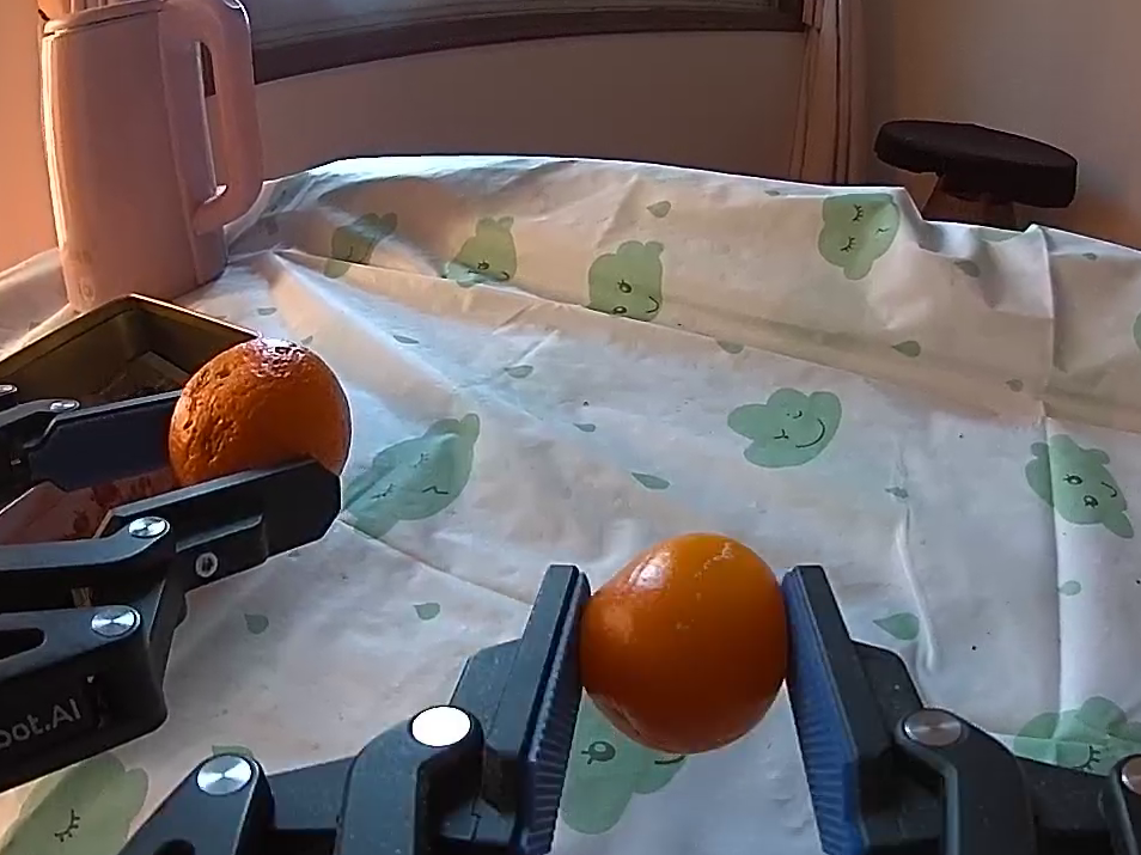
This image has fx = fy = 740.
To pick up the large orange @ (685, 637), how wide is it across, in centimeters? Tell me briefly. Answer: Somewhere near 3 cm.
